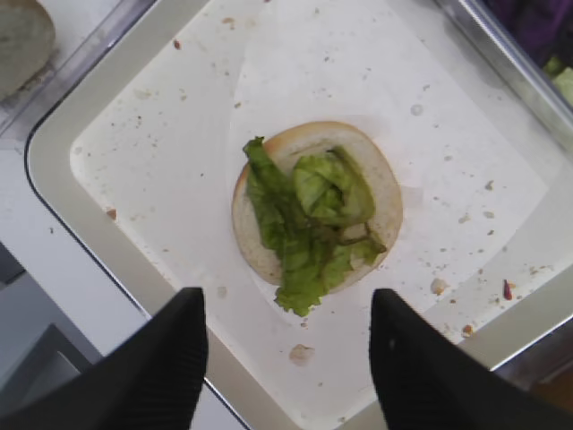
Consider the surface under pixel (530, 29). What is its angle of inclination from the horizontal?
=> About 15°
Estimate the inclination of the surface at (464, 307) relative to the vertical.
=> About 85°
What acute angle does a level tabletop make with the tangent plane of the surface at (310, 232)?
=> About 45°
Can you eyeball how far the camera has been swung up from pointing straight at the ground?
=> About 18°
